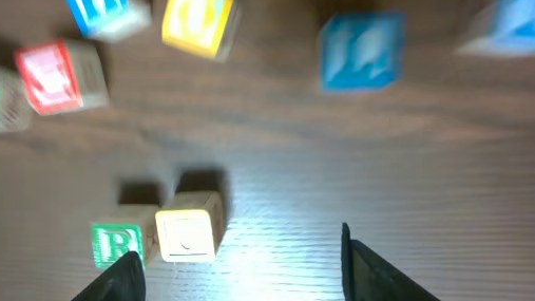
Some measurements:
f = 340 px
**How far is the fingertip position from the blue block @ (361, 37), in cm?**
11.7 cm.

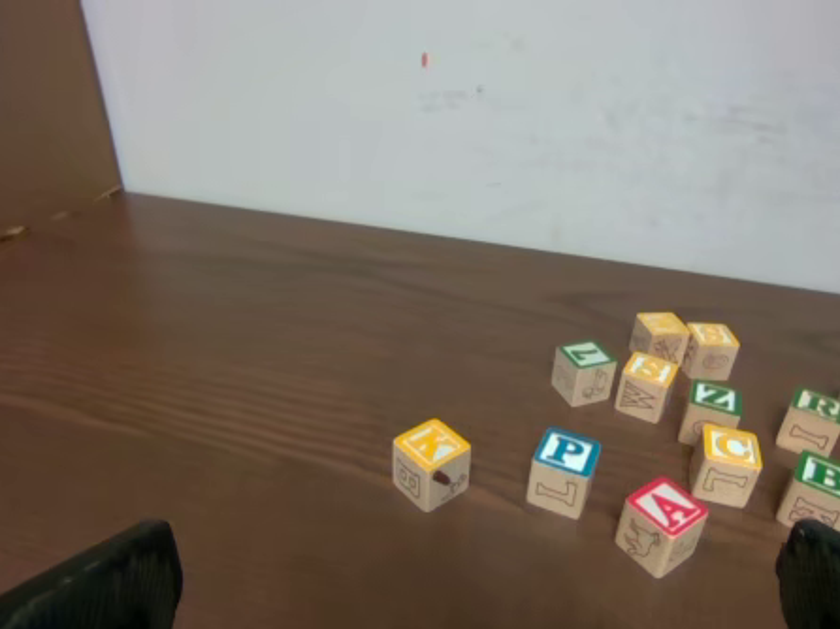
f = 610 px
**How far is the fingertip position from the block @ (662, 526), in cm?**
21.1 cm.

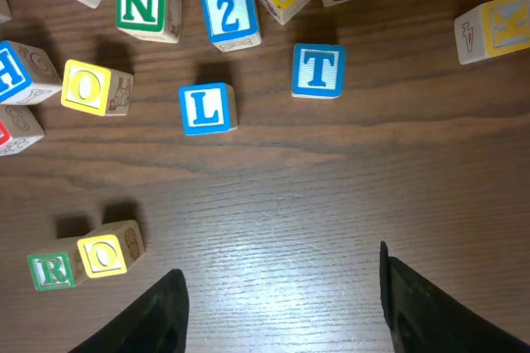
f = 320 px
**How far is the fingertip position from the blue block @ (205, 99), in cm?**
13.8 cm.

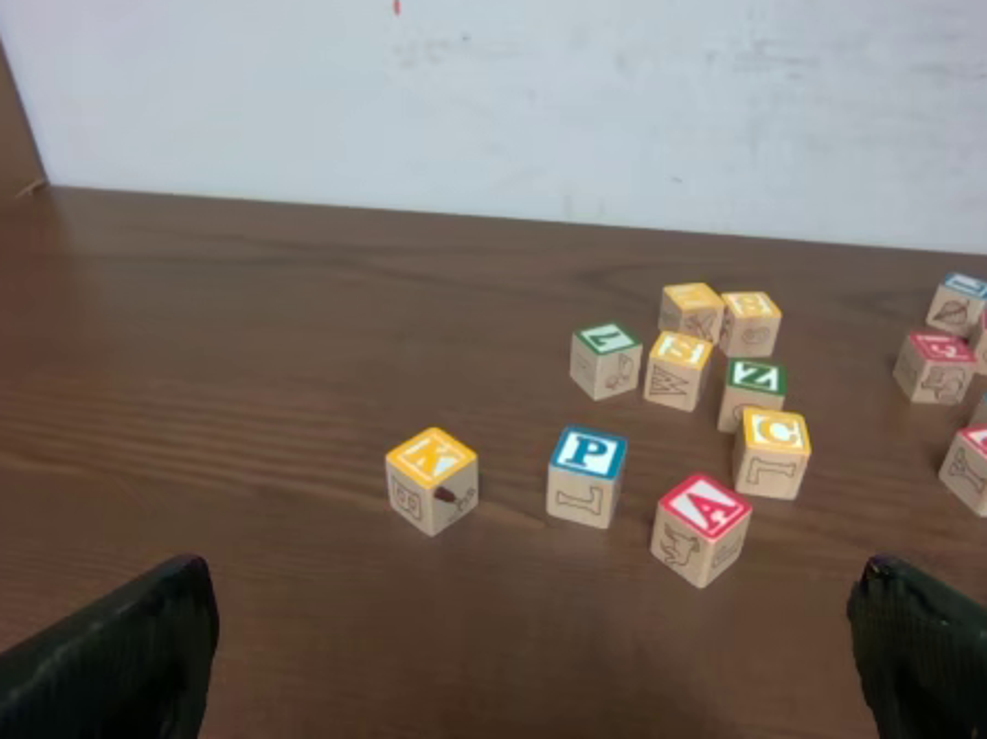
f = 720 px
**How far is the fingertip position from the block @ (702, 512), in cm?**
21.4 cm.

